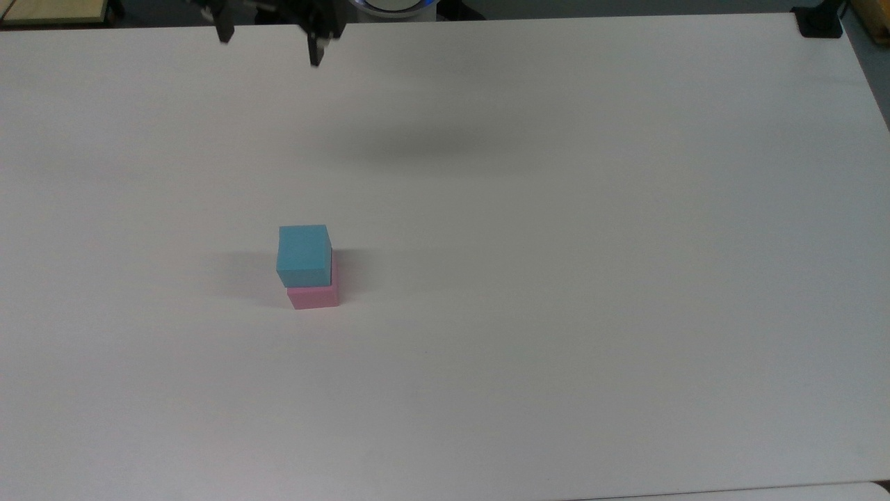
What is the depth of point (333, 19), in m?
0.55
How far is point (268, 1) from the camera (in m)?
0.55
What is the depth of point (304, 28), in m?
0.56
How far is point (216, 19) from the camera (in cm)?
58.3
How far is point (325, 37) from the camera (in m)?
0.59
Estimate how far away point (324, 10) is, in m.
0.54
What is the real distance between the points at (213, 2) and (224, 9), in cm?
2.4
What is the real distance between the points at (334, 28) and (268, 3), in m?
0.06
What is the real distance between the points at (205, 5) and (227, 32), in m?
0.04
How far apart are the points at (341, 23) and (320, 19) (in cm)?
2.0
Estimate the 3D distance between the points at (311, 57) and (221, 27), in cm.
8.9
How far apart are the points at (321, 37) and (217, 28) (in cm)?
10.6
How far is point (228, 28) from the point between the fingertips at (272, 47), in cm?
4.4
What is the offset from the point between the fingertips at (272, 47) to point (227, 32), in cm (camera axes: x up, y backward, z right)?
1.3, 0.5, -4.2
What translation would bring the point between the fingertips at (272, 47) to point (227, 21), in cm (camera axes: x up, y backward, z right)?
2.1, 1.1, -4.0
